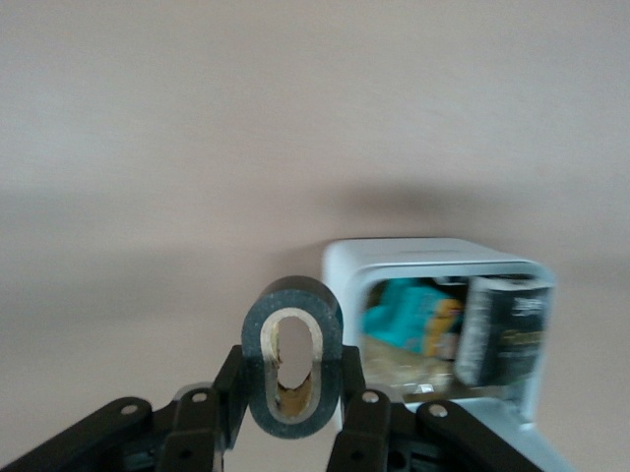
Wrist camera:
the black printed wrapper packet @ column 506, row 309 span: 77 millimetres
